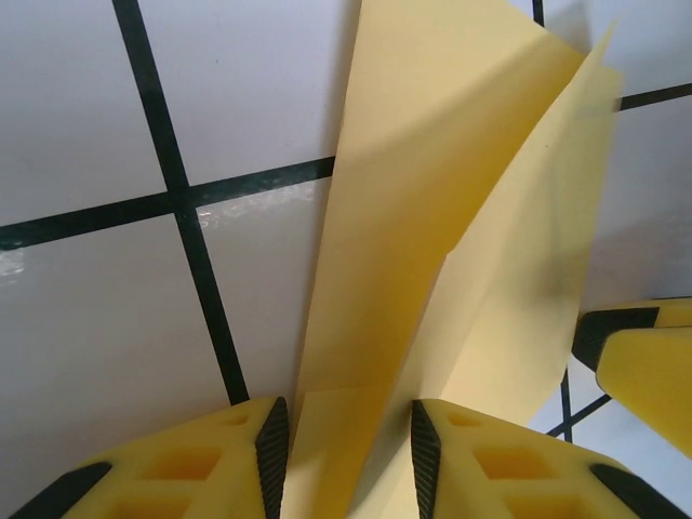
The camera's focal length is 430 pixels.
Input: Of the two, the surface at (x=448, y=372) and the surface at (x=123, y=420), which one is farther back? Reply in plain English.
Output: The surface at (x=448, y=372) is more distant.
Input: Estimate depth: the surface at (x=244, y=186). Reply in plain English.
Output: Around 8.4cm.
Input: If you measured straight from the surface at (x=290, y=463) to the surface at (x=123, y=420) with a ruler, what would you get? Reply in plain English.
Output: roughly 3.7cm
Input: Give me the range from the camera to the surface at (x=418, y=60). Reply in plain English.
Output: Its depth is about 9.7cm.
